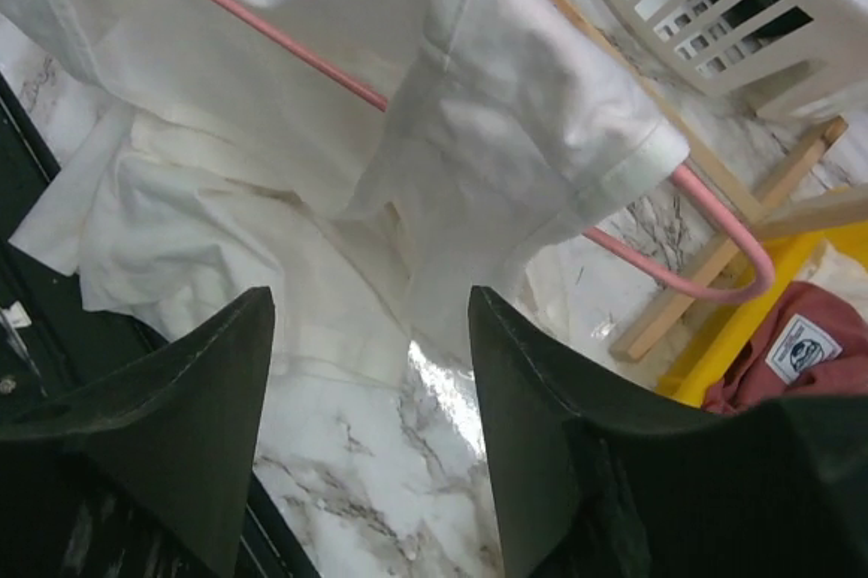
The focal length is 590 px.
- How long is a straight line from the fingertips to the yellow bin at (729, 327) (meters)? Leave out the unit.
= 0.317
